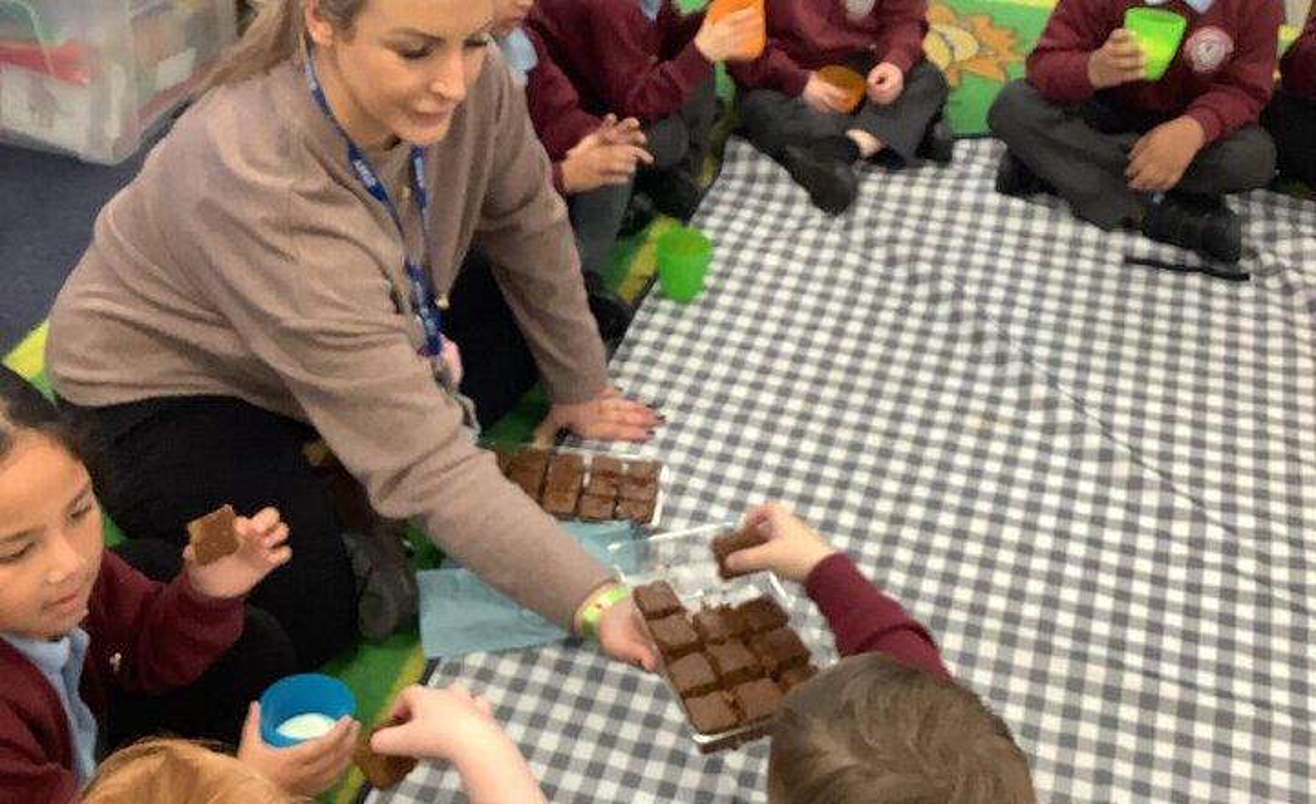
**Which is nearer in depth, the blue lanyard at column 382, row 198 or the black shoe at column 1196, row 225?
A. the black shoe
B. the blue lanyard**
B

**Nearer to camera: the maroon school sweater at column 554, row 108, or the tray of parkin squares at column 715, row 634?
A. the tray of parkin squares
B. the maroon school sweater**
A

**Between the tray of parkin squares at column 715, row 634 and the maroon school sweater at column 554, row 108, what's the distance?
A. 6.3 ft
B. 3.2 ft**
B

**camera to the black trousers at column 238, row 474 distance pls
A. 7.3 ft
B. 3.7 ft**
A

